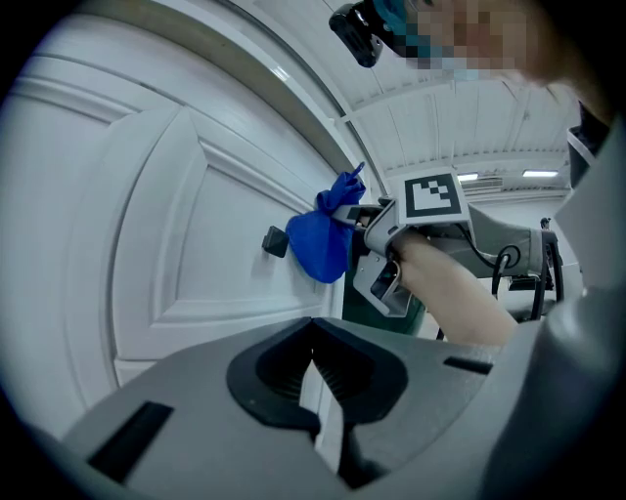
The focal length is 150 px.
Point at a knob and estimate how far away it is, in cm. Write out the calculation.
Location: (274, 242)
Edges: (270, 254), (282, 230)
Size in pixels = sqrt((282 - 270)^2 + (254 - 230)^2) = 27 px
Real size ≈ 3.0 cm
Distance = focal length * real size / size in pixels = 150 * 3.0 / 27 = 16.7 cm
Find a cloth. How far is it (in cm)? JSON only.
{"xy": [324, 234], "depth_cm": 21.9}
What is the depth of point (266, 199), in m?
0.168
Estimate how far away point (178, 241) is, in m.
0.093
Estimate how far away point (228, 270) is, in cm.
12.9
